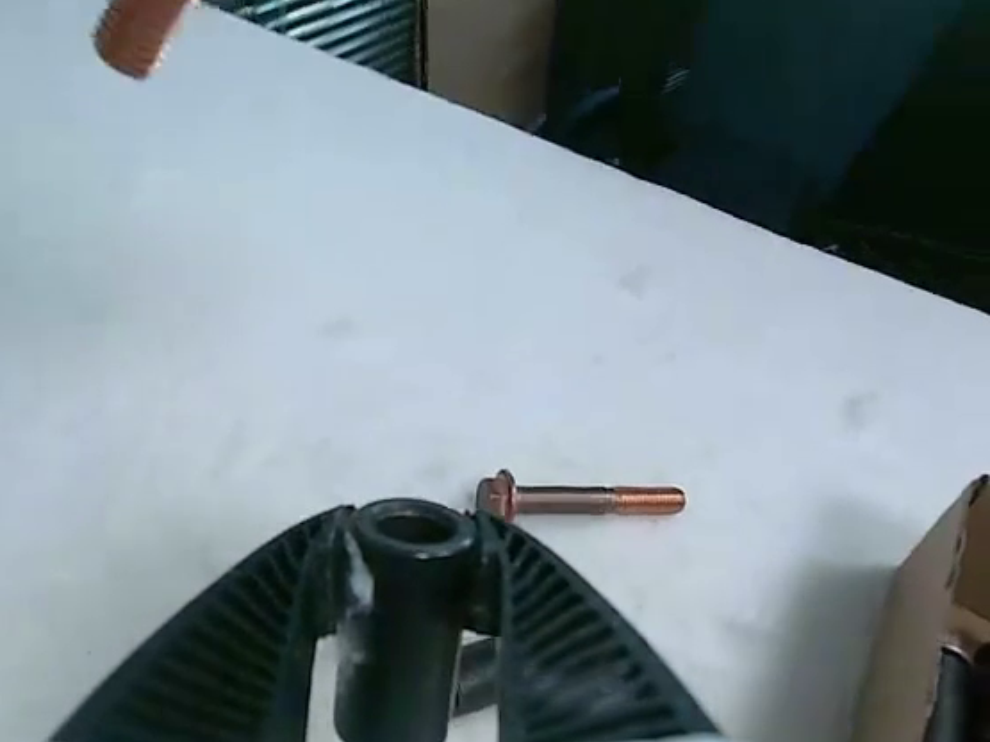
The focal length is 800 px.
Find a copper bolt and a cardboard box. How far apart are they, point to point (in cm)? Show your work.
Copper bolt: at (500, 496), depth ≈ 25.8 cm
Cardboard box: at (940, 587), depth ≈ 22.1 cm
Difference across the image ≈ 11.9 cm
Depth difference = 25.8 - 22.1 = 3.7 cm
Distance = √(difference across the image² + depth difference²) = √(11.9² + 3.7²) = 12.5 cm
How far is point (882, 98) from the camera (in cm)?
43.1
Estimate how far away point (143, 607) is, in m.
0.23
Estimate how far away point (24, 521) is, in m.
0.25
